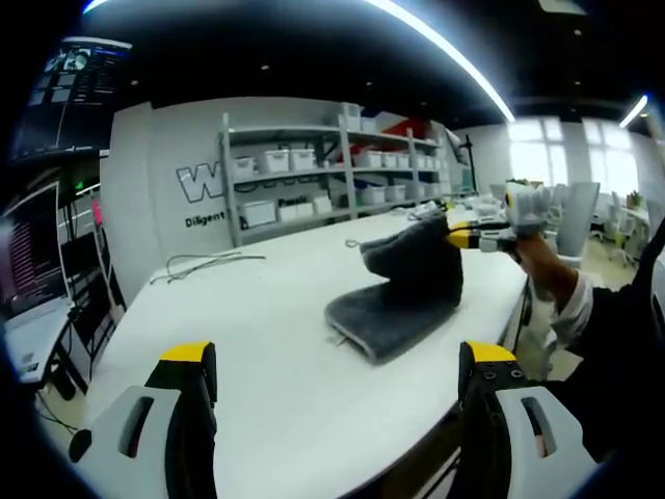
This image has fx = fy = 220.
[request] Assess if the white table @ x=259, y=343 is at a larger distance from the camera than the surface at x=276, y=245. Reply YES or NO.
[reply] NO
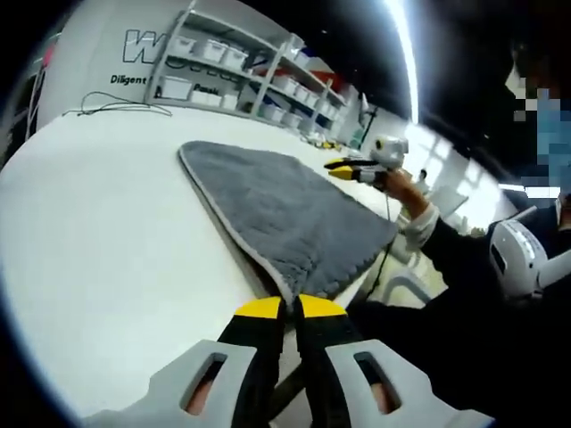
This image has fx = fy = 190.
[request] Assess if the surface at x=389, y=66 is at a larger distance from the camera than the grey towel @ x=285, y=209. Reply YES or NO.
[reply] YES
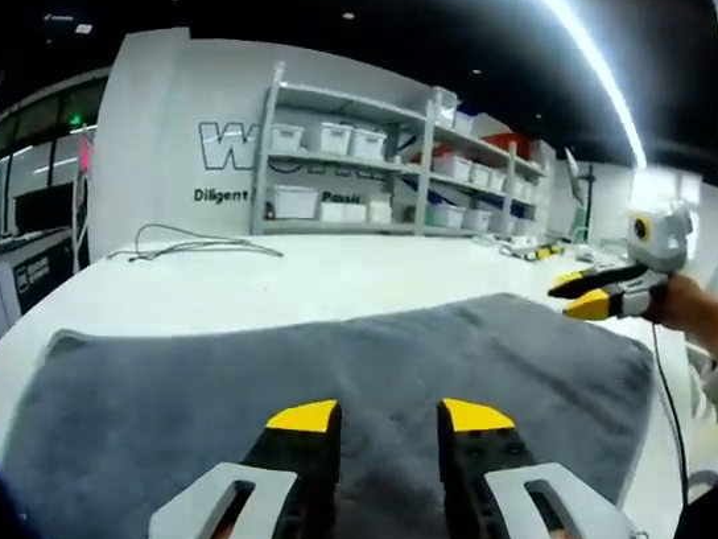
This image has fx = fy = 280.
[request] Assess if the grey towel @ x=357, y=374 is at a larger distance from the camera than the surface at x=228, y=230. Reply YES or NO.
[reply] NO
